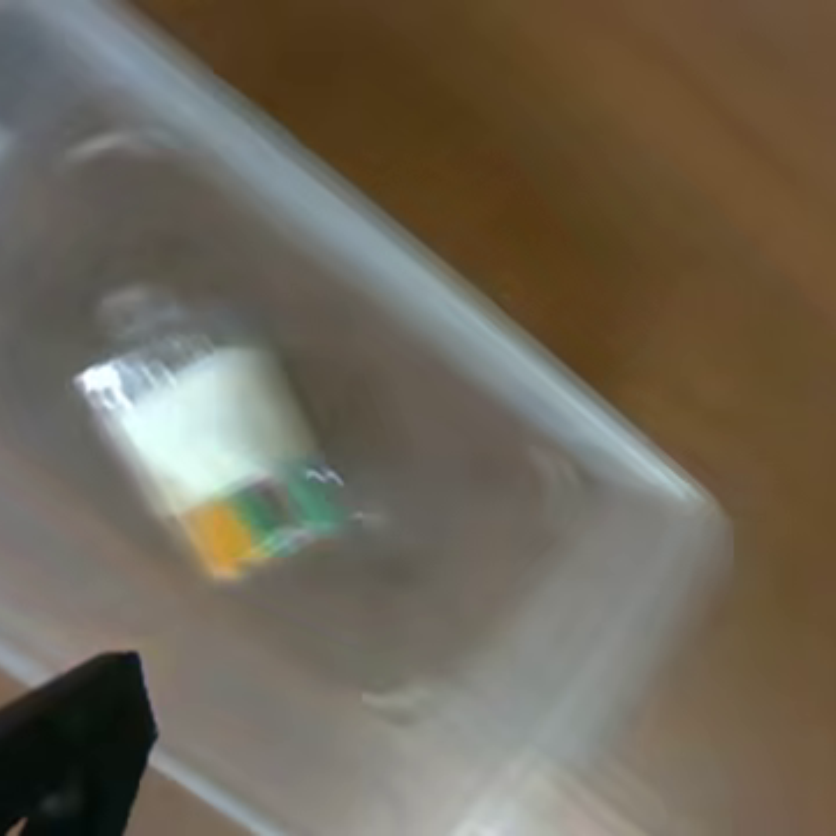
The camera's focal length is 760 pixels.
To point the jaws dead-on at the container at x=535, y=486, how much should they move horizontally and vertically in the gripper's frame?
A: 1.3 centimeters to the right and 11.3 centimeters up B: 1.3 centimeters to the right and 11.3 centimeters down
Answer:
B: 1.3 centimeters to the right and 11.3 centimeters down
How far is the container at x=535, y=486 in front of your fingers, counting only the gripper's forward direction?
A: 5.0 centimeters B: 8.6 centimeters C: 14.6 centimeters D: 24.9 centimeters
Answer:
D: 24.9 centimeters
